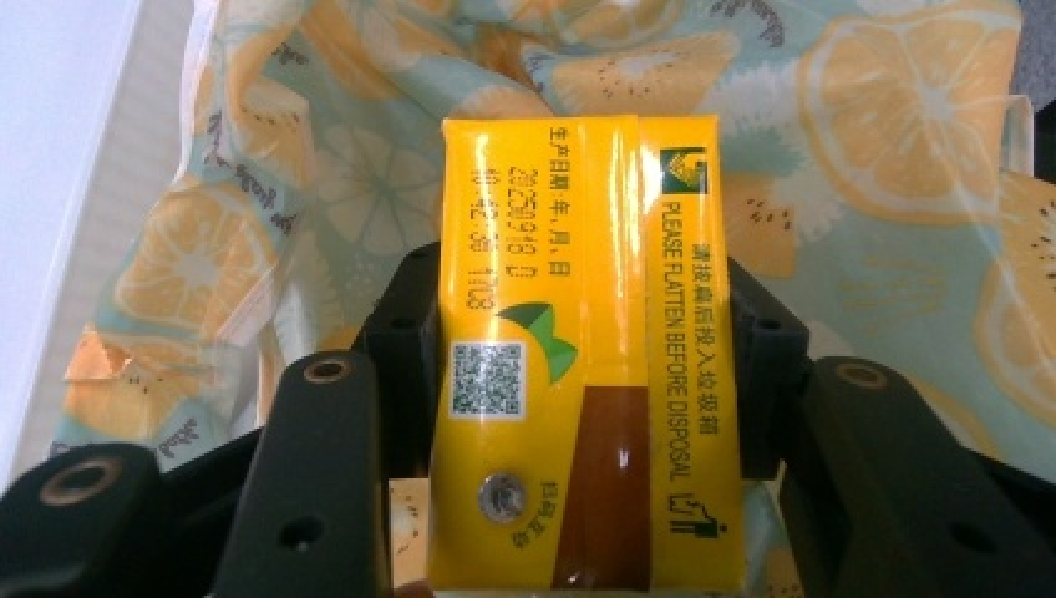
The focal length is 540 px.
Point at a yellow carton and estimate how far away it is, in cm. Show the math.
Pixel: (589, 467)
Edges: (444, 351), (730, 353)
Size in the image = sqrt((730 - 444)^2 + (353 - 351)^2) = 286 px
Physical size ≈ 4.5 cm
Distance from the camera = focal length * physical size / size in the image = 540 * 4.5 / 286 = 8.5 cm
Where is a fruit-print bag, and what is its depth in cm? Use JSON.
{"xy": [890, 218], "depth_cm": 10.3}
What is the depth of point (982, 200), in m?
0.094
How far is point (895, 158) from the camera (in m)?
0.102
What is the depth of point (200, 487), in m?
0.067
